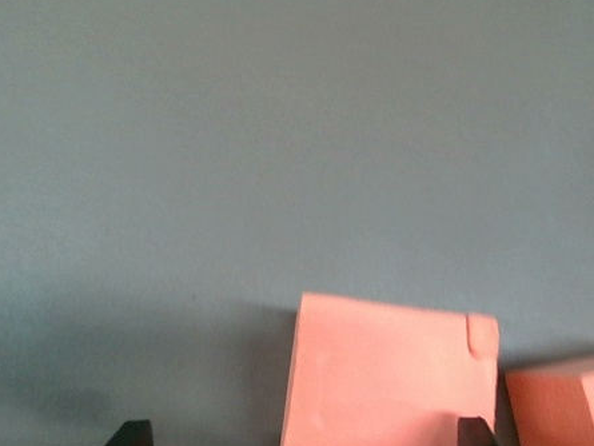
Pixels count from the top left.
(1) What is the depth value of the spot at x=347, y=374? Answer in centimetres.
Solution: approximately 14.9 cm
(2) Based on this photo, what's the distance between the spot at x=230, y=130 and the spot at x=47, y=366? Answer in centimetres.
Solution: approximately 12.2 cm
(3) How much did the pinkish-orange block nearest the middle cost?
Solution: The photo doesn't show its price, so I can't tell.
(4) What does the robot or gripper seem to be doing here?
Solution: It seems to be moving in to pick up or handle a block.
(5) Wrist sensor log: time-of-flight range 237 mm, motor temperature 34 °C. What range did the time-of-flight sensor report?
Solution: 237 mm
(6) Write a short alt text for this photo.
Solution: Two pinkish-orange blocks on a plain grey surface, with dark gripper tips at the bottom edge.
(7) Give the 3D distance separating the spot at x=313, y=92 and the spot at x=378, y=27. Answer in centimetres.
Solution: approximately 4.8 cm
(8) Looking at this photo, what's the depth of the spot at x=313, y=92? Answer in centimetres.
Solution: approximately 24.0 cm
